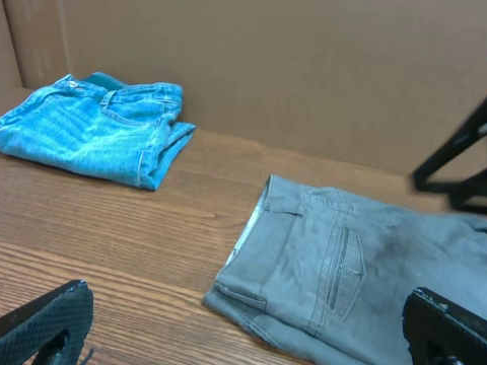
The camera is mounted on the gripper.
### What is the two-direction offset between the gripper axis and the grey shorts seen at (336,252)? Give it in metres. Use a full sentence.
To line the gripper up with the grey shorts seen at (336,252) in its own frame, it should move 0.094m to the right and 0.156m down.

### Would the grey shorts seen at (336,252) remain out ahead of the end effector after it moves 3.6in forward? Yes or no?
Yes.

